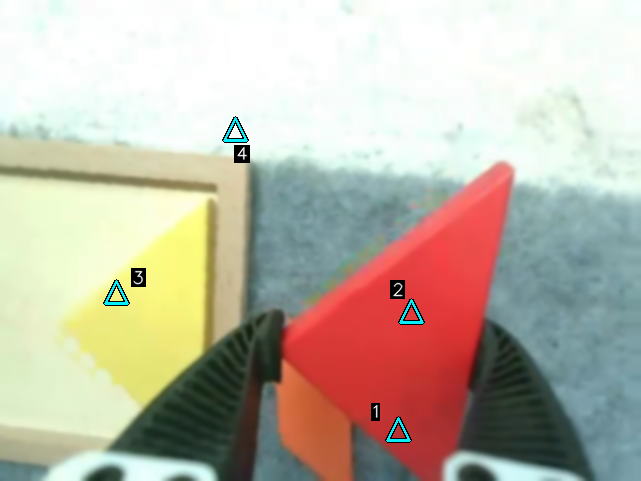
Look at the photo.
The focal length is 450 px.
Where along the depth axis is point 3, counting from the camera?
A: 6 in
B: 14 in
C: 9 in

A

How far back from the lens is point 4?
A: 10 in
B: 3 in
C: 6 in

C

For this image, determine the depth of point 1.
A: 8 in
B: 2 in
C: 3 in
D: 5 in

D

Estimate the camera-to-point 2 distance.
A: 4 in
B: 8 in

A

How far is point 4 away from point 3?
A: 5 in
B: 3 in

B

